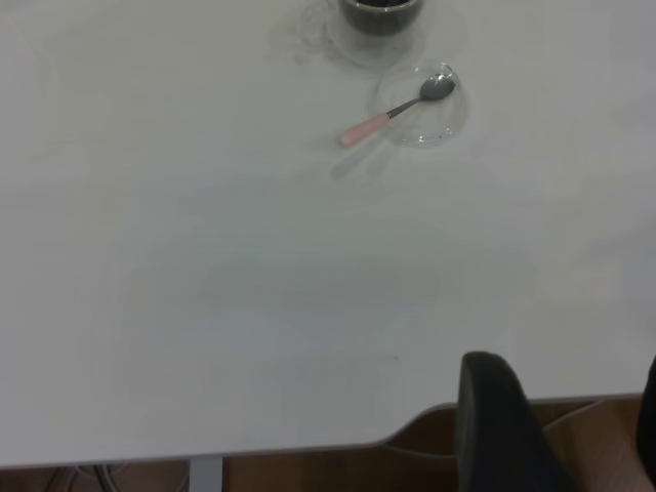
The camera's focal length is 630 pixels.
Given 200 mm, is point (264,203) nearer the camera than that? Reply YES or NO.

NO

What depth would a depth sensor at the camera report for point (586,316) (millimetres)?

487 mm

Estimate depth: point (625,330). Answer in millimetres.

482 mm

